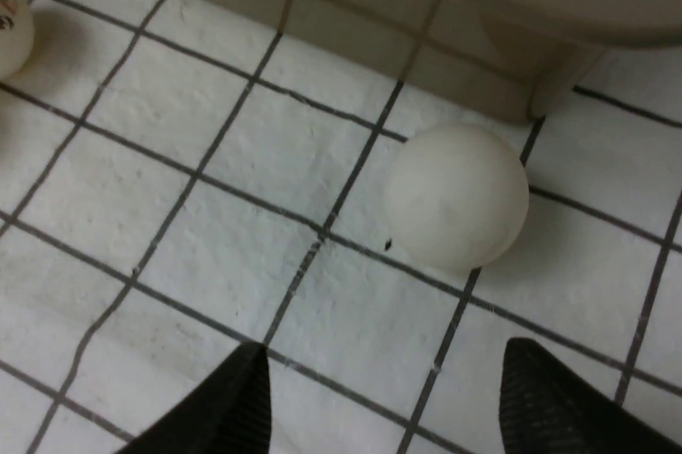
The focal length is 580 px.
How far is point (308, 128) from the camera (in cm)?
19.6
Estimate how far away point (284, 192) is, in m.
0.189
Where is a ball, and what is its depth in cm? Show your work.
Position in the image: (456, 196)
Edges: (432, 265), (480, 128)
Span in pixels = √((480 − 432)² + (265 − 128)²) = 145 px
True span ≈ 3.9 cm
Depth = focal length × true span ÷ span in pixels = 580 × 3.9 ÷ 145 = 15.6 cm
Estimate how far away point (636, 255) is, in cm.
17.5
